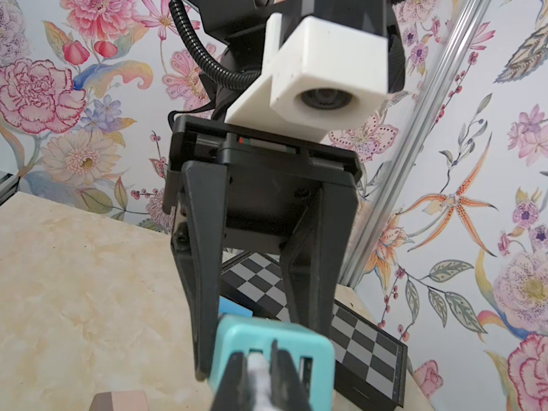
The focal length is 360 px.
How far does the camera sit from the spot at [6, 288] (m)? 0.429 metres
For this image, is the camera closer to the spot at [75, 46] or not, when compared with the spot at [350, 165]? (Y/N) N
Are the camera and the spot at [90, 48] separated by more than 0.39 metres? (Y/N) Y
